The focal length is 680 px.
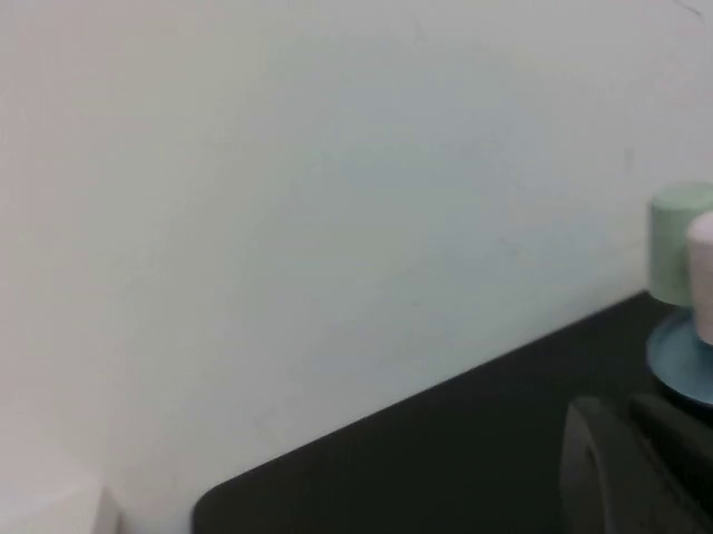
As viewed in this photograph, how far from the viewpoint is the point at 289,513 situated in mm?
632

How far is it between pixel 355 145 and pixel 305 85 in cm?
7.2

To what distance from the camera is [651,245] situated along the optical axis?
58.3 centimetres

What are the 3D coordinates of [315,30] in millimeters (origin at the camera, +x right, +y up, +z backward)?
(-37, 210, -588)

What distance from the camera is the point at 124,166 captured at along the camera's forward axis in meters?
0.589

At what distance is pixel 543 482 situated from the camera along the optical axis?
1.805ft

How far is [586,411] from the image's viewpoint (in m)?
0.109

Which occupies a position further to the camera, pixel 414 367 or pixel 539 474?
pixel 414 367

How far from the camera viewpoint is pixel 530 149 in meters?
0.682

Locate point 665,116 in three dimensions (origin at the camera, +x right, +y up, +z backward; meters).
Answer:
(0.316, 0.163, -0.706)

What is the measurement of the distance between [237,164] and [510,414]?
347mm

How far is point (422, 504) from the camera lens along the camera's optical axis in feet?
1.896

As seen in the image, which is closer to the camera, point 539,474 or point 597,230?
point 539,474

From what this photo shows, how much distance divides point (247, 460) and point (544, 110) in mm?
469

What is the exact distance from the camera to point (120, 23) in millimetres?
549

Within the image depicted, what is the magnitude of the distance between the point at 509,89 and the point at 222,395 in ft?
1.364
